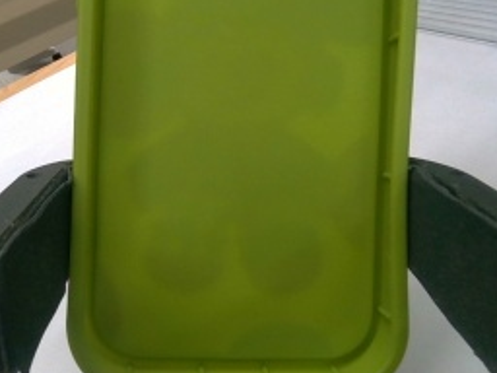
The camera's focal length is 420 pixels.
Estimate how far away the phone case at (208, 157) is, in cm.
8.9
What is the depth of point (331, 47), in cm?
9.6
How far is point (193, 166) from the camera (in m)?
0.094
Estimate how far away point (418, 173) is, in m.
0.086
